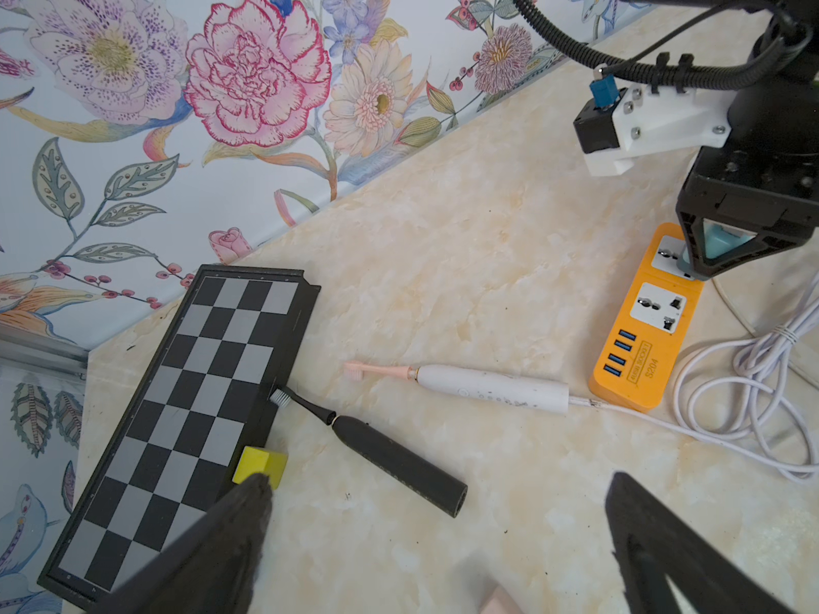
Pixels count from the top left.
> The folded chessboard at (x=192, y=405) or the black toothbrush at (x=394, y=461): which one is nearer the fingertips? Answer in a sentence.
The closer one is the black toothbrush.
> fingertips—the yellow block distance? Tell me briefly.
28.6 centimeters away.
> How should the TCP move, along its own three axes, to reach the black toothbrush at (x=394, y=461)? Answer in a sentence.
Measured from the fingertips in the tool frame, the black toothbrush at (x=394, y=461) lies 3.8 centimeters to the left, 15.8 centimeters down and 14.0 centimeters forward.
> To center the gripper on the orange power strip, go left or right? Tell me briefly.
right
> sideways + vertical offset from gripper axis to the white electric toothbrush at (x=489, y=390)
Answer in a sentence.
In the gripper's frame, pointing the fingers straight at the white electric toothbrush at (x=489, y=390) calls for a shift of 4.3 centimeters to the right and 11.5 centimeters down.
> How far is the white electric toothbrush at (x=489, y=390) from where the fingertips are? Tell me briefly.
About 21.2 centimeters from the white electric toothbrush at (x=489, y=390).
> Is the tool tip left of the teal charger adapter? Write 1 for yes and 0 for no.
1
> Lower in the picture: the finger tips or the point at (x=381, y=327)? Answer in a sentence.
The finger tips are lower in the picture.
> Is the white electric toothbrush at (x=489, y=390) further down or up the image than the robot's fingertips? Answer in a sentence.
In the image, the white electric toothbrush at (x=489, y=390) appears further up.
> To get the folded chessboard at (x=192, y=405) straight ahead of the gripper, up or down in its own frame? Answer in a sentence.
In the tool frame, pointing straight at the folded chessboard at (x=192, y=405) requires the gripper to move down.
